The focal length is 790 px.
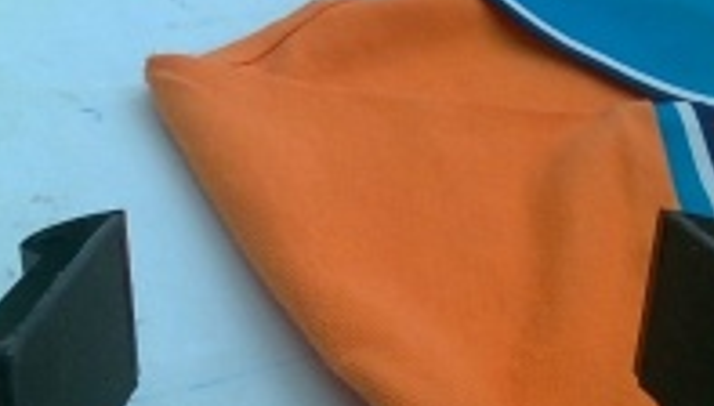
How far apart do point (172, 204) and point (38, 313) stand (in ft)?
0.371

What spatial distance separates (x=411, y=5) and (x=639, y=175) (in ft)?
0.279

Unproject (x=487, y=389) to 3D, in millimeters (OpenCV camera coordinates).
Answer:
(26, 37, 157)

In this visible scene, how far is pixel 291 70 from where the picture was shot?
0.732 ft

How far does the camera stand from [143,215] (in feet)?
0.601

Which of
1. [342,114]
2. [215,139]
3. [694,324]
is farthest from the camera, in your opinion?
[342,114]

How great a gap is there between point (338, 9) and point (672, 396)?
0.544 feet

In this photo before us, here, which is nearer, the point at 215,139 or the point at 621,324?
the point at 621,324

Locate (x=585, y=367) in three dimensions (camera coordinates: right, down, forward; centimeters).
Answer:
(4.7, 3.4, 16.4)

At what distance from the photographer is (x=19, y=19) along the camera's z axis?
23.6 centimetres

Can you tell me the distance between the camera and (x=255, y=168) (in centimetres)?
19.0

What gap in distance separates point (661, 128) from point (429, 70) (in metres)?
0.067

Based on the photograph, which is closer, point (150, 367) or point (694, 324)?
point (694, 324)

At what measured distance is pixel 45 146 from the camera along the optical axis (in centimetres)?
19.6

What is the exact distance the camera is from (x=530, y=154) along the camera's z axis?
0.702 feet

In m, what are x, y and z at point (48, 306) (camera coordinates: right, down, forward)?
(-0.031, 0.010, 0.078)

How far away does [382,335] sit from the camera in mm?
157

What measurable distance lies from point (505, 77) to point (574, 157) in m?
0.037

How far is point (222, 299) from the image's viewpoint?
16.8 cm

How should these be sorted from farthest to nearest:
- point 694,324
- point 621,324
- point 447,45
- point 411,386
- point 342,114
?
1. point 447,45
2. point 342,114
3. point 621,324
4. point 411,386
5. point 694,324

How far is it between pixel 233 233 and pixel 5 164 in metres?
0.060

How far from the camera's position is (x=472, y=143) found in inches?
8.44

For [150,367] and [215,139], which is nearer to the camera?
[150,367]
